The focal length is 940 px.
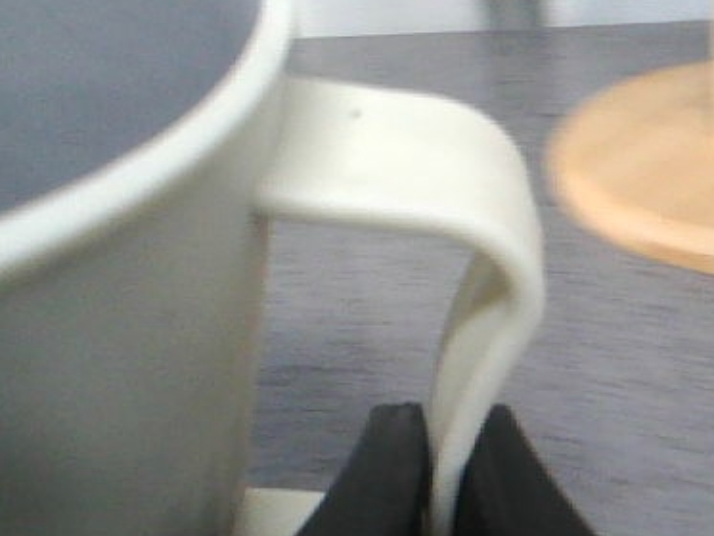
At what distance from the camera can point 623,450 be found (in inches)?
8.09

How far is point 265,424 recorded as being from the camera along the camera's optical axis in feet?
0.781

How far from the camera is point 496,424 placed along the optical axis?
105 mm

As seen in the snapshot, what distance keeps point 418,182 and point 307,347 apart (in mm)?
185

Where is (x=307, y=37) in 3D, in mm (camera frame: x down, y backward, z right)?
(-121, -495, -26)

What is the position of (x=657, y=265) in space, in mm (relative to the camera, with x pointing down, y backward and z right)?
(-1, -262, 85)

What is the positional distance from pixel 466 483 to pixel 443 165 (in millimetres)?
34

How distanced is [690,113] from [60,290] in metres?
0.289

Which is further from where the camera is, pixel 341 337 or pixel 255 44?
pixel 341 337

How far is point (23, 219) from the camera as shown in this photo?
5.9cm

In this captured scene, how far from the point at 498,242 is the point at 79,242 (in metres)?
0.035

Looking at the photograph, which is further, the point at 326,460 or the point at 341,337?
the point at 341,337

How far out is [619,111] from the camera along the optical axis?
32.5 centimetres

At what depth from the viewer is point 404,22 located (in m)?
0.471

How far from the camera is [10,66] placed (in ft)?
0.383

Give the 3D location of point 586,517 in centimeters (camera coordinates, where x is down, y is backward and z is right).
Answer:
(5.1, -19.2, 4.7)

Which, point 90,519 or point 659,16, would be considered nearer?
point 90,519

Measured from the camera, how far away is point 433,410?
0.105 metres

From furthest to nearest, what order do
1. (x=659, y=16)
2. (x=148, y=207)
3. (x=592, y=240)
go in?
(x=659, y=16), (x=592, y=240), (x=148, y=207)

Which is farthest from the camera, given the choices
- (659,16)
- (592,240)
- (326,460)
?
(659,16)

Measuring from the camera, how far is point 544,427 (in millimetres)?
216

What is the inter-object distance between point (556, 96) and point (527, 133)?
35 millimetres
